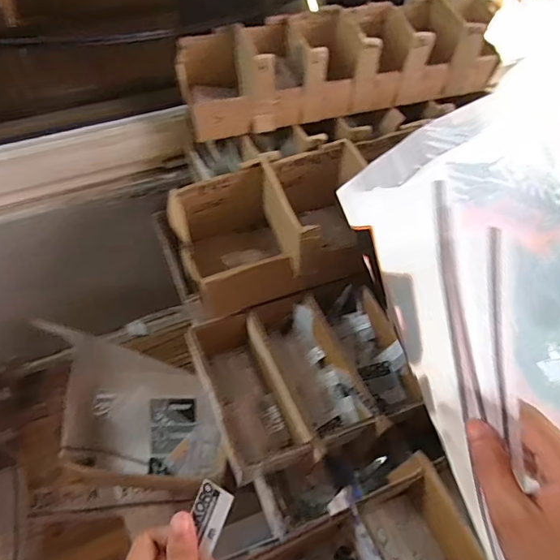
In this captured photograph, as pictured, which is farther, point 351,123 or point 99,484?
point 99,484

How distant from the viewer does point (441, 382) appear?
0.345 meters

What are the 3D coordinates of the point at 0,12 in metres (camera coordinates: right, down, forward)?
(-0.792, -0.753, 1.366)

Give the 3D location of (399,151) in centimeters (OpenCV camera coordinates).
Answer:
(11.0, -11.8, 45.7)

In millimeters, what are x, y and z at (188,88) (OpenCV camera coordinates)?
(-96, -199, 511)

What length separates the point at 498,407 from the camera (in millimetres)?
308

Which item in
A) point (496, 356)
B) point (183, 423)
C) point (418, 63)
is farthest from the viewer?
point (183, 423)

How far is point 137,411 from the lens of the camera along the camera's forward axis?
2.098 feet

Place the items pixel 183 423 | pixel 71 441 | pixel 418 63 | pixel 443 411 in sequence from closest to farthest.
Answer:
pixel 443 411
pixel 418 63
pixel 71 441
pixel 183 423

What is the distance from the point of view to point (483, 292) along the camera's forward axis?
30.3cm

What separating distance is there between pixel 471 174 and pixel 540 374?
0.206 metres

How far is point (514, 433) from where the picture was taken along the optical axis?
30.1 centimetres

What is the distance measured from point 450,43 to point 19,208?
0.502 metres

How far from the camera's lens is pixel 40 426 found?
71.1 centimetres

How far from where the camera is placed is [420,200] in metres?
0.323

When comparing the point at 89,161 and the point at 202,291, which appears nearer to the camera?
the point at 202,291

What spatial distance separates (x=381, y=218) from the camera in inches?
13.98

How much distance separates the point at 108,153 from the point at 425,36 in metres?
0.361

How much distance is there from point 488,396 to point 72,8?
5.184 feet

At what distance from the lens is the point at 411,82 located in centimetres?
53.1

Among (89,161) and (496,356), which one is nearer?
(496,356)

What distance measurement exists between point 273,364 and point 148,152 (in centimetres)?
29.2

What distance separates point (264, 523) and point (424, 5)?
62.8 centimetres
